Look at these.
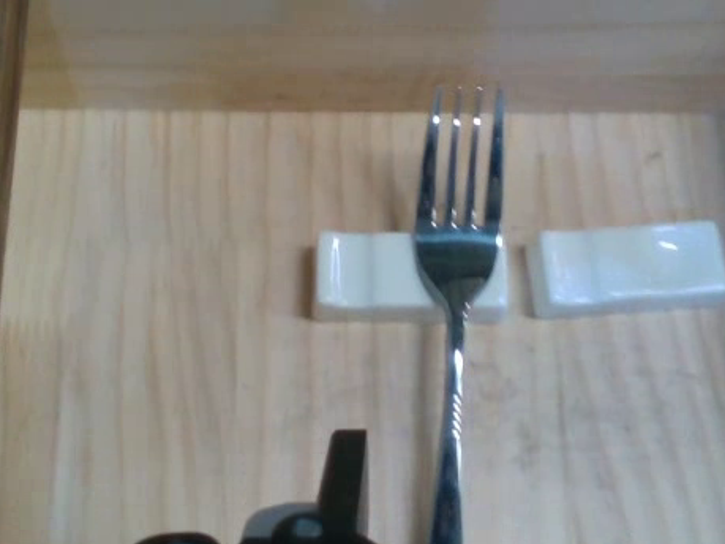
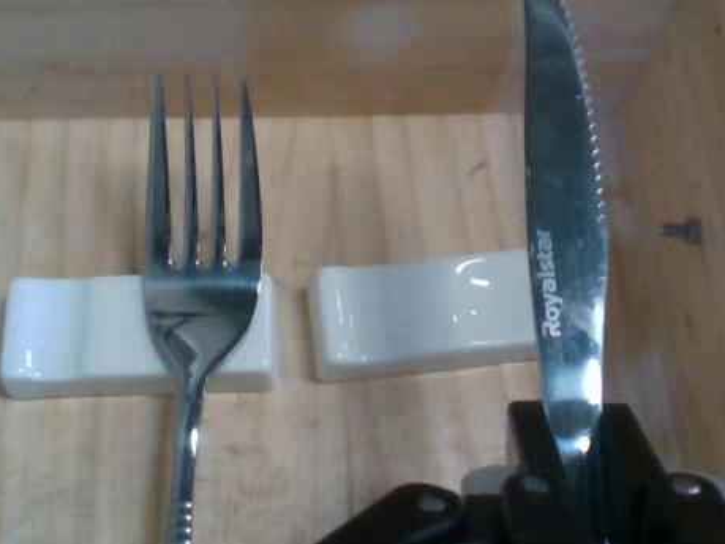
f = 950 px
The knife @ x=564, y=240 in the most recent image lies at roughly eighteen centimetres from the camera.
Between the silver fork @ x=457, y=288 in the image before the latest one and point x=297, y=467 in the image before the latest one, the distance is nine centimetres.
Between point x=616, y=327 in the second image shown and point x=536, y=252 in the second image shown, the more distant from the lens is point x=616, y=327 in the second image shown.
